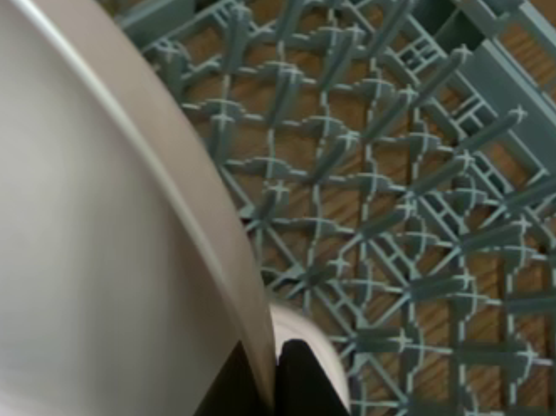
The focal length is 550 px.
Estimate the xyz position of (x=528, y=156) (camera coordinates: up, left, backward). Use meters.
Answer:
(0.041, -0.197, -0.428)

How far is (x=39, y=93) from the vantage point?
3.79 inches

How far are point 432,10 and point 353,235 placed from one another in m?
0.190

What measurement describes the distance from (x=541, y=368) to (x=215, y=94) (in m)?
0.305

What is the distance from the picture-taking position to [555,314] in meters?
0.402

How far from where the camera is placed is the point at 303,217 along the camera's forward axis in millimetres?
389

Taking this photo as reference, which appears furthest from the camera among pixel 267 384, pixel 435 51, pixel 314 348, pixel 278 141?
pixel 435 51

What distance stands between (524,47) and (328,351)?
263mm

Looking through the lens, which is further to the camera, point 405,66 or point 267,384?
point 405,66

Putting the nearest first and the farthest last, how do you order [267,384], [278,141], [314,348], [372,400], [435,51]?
[267,384] < [314,348] < [372,400] < [278,141] < [435,51]

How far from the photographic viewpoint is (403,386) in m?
0.371

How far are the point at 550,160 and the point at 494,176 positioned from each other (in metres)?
0.044

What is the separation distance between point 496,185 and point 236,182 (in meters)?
0.201

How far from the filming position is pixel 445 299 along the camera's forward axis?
0.395 meters

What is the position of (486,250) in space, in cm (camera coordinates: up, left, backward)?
(-3.1, -15.2, -40.4)

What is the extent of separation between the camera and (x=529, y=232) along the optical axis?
419 mm

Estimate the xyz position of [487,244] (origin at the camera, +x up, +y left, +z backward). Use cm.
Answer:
(-2.6, -15.1, -39.7)

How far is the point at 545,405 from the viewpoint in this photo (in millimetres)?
389

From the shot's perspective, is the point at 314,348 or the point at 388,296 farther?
the point at 388,296

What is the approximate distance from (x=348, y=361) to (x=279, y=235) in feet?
0.312

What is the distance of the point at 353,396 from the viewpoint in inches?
14.36

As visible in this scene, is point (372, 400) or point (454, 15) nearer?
point (372, 400)

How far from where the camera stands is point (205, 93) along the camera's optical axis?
15.72 inches
